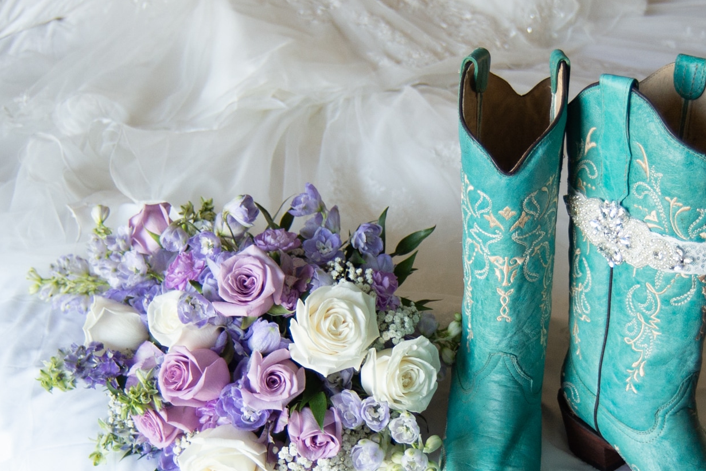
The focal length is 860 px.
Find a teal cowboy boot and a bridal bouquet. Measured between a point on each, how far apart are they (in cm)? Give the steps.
Teal cowboy boot: pixel (499, 314), depth ~ 57.4 cm
Bridal bouquet: pixel (253, 348), depth ~ 56.0 cm
Offset in the image plane ~ 16.3 cm
Depth offset = 57.4 - 56.0 = 1.4 cm
Total distance = sqrt(offset in the image plane**2 + depth offset**2) = sqrt(16.3**2 + 1.4**2) = 16.4 cm
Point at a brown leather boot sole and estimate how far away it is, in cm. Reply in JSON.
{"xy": [607, 463], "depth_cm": 62.3}
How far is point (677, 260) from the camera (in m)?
0.512
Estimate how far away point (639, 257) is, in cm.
52.8
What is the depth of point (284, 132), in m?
0.838
